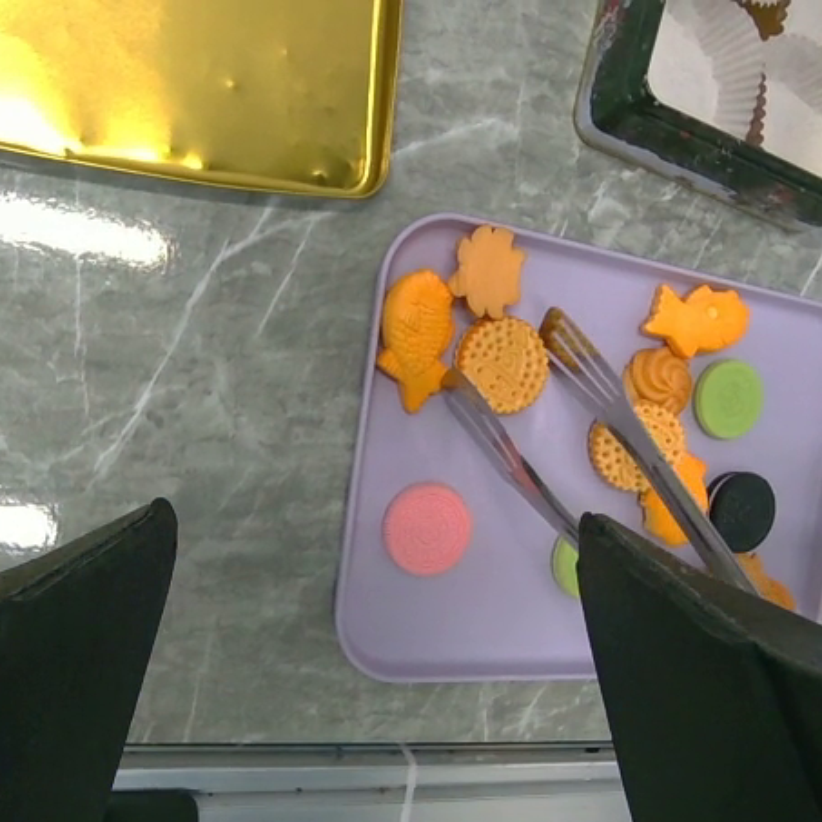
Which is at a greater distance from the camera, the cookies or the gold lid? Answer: cookies
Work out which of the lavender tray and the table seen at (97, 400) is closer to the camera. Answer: table
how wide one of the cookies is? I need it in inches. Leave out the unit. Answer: 2
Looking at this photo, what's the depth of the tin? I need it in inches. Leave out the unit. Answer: 13
